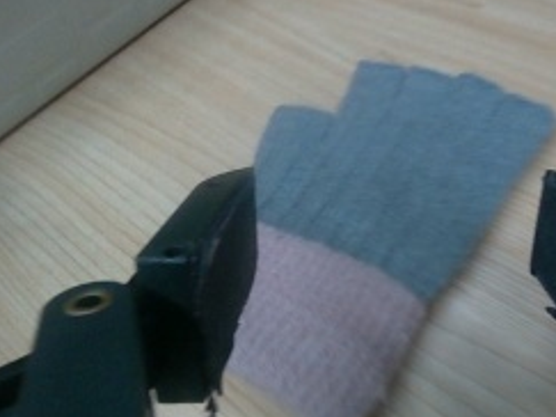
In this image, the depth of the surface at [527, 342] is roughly 15 cm.
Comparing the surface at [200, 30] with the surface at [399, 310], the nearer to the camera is the surface at [399, 310].
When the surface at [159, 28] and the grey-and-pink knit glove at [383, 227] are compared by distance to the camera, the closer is the grey-and-pink knit glove at [383, 227].
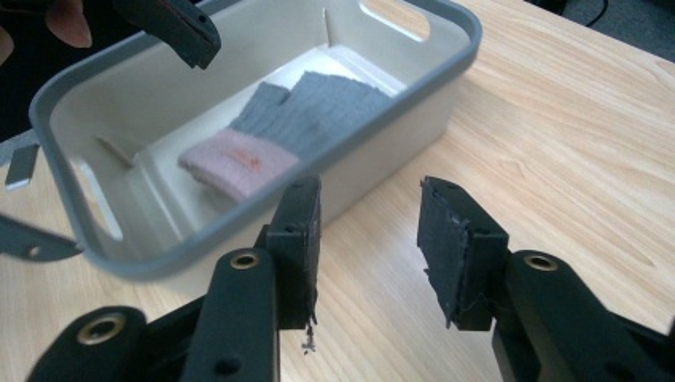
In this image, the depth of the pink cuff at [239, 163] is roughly 23 cm.
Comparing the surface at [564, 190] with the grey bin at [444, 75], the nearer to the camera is the grey bin at [444, 75].
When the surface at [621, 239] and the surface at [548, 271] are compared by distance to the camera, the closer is the surface at [548, 271].
